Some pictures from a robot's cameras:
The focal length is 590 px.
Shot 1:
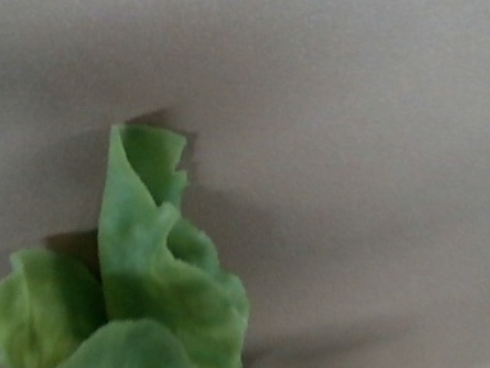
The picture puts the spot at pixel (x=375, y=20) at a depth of 139 millimeters.
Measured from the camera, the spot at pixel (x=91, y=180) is 145 millimeters away.
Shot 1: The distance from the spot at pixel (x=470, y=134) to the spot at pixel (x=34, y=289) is 114 millimeters.
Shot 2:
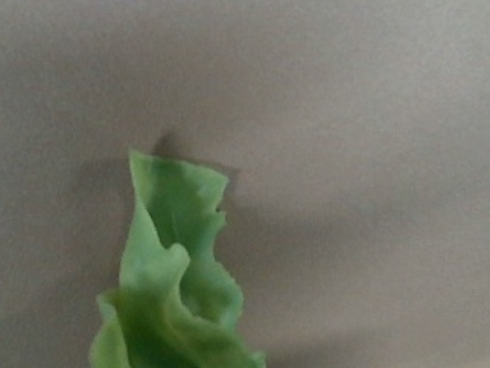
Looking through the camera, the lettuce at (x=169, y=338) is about 129 millimeters away.
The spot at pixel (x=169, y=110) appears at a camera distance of 127 millimeters.
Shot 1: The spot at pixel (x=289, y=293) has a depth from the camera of 161 millimeters.
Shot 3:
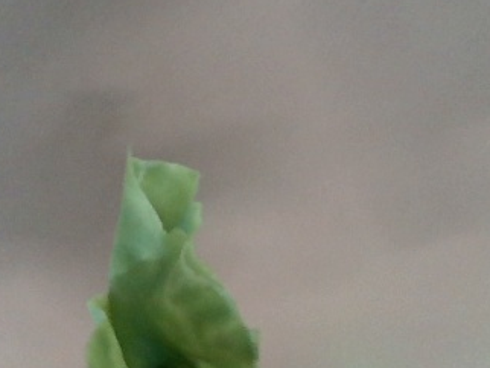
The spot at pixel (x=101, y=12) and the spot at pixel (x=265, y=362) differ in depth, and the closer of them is the spot at pixel (x=101, y=12).
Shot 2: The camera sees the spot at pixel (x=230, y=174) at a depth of 135 millimeters.
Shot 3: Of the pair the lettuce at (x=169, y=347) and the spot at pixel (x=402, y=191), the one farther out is the spot at pixel (x=402, y=191).
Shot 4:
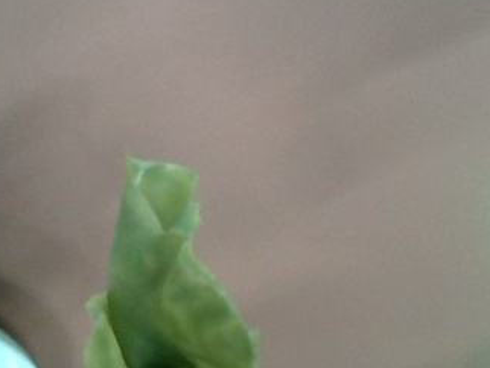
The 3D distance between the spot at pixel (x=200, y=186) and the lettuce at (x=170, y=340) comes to 169 millimeters.
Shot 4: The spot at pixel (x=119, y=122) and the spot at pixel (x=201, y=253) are 98 millimeters apart.
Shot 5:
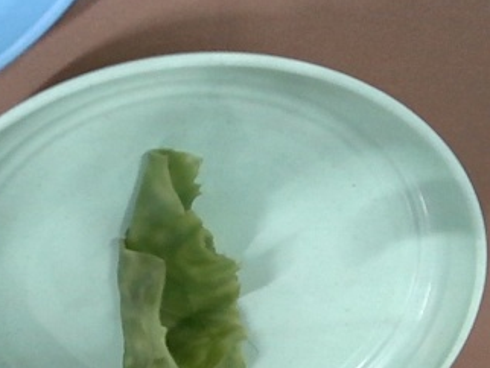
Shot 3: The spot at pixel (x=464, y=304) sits 305 millimeters from the camera.
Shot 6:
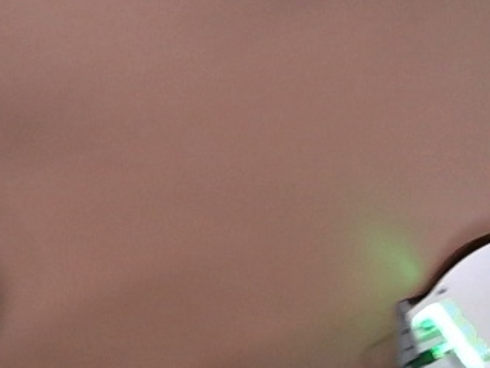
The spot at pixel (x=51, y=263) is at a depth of 429 millimeters.
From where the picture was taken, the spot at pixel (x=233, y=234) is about 479 millimeters away.
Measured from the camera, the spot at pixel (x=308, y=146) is 451 millimeters away.
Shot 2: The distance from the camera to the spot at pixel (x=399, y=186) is 141 millimeters.
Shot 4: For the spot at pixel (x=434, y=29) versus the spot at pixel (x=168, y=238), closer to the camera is the spot at pixel (x=168, y=238).
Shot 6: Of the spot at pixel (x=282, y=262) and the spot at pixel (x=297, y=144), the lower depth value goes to the spot at pixel (x=297, y=144).
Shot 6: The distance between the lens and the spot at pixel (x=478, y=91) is 479 millimeters.
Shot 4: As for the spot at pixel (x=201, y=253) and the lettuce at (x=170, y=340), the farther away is the spot at pixel (x=201, y=253).
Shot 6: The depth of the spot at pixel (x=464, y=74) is 463 millimeters.
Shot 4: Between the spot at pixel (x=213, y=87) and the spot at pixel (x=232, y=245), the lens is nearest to the spot at pixel (x=213, y=87).
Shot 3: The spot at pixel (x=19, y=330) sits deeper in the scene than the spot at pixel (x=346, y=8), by 114 millimeters.
